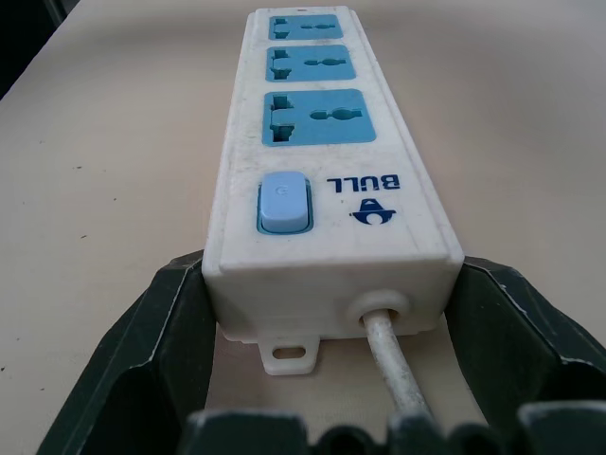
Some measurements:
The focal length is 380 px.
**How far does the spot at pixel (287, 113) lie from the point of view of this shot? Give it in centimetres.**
11.5

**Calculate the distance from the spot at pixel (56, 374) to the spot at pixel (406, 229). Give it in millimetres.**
98

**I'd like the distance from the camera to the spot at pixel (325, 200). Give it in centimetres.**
8.9

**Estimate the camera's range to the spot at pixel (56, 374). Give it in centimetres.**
9.9

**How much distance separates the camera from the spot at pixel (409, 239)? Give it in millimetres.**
79

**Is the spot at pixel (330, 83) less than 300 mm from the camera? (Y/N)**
Y

